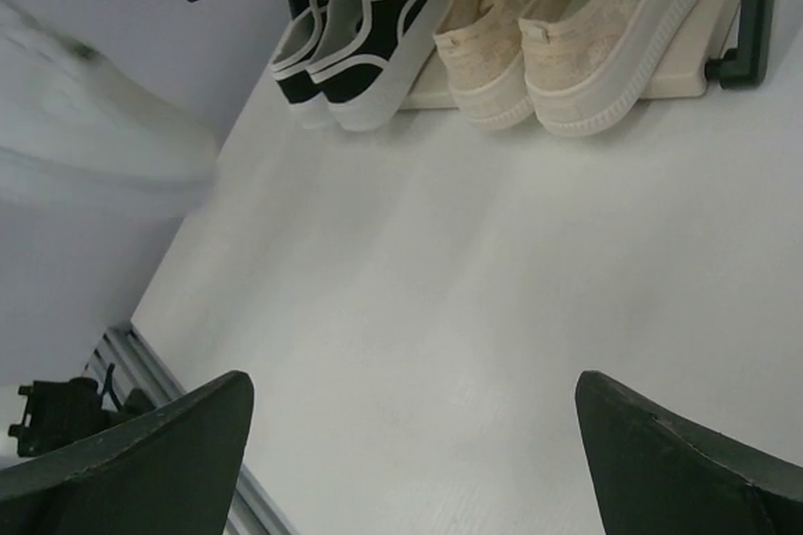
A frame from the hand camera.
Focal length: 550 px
Query: is the sneaker at 598,29 more right than the gripper fingers
Result: yep
Query: Current distance from fingertips to the ribbed sole at 555,106? Roughly is fine. Reply in plain English.
Result: Approximately 30 centimeters.
Query: How much reach is still needed along the approach axis to get level with the sneaker at 598,29? Roughly is fine. Reply in plain English.
Result: Still 28 centimeters.
